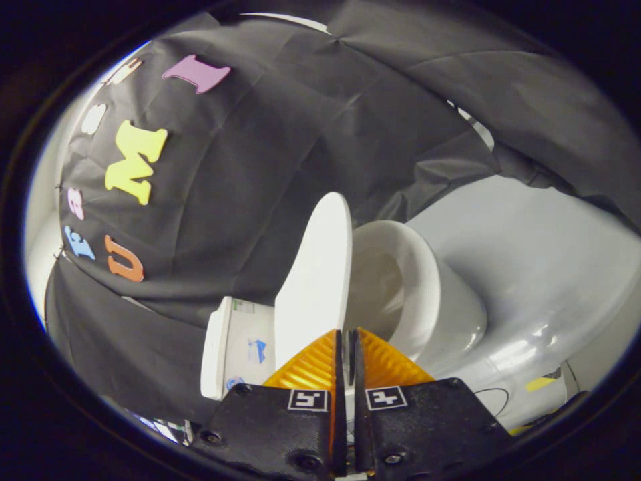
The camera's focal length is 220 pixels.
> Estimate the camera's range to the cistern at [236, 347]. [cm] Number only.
45.7
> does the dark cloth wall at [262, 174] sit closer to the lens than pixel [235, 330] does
no
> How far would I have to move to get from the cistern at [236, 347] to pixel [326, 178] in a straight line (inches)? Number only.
32.6
